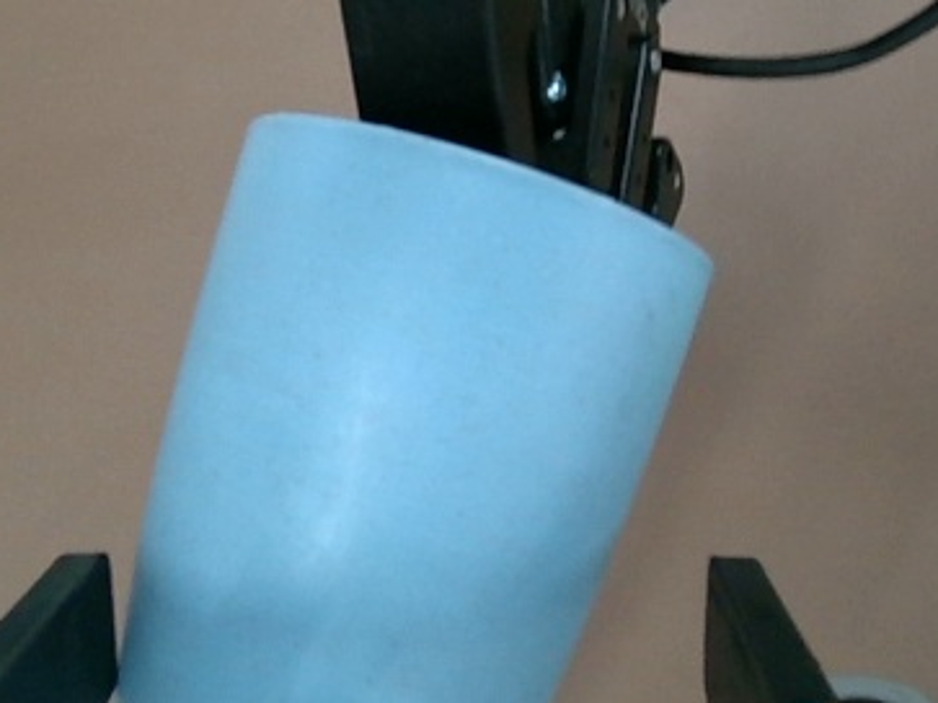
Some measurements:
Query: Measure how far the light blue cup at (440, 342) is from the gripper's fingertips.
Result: 6.4 cm
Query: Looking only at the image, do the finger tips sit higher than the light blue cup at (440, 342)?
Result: no
